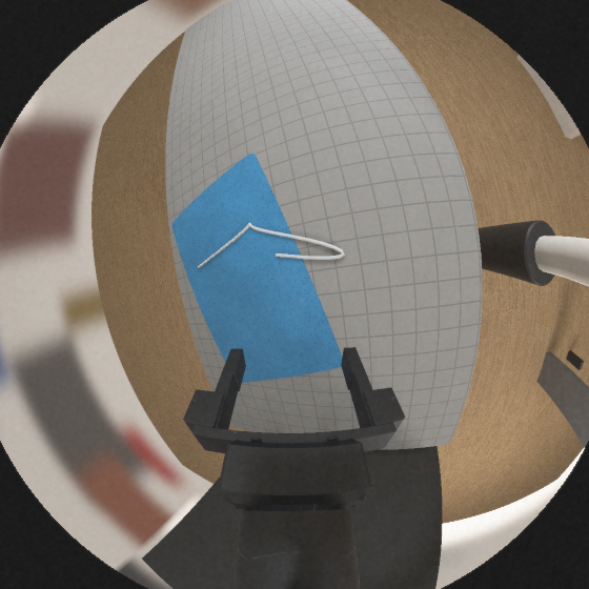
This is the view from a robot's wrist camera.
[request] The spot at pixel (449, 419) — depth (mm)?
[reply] Approx. 233 mm
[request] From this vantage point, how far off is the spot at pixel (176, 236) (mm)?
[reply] Approx. 355 mm
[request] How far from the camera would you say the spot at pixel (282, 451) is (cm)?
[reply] Approx. 6.6 cm
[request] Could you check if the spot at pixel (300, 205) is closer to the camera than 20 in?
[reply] Yes
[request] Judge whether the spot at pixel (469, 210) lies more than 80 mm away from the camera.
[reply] Yes
